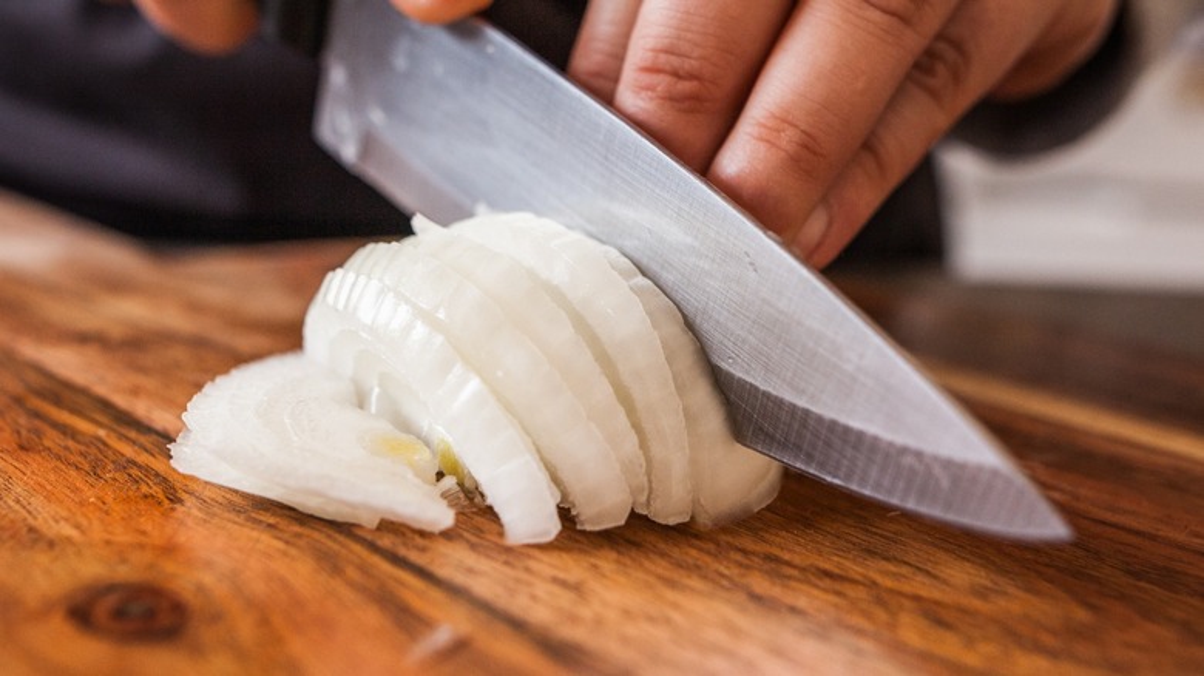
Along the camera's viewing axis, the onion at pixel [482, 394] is 0.243 meters out.
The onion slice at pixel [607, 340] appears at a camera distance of 0.251 meters.
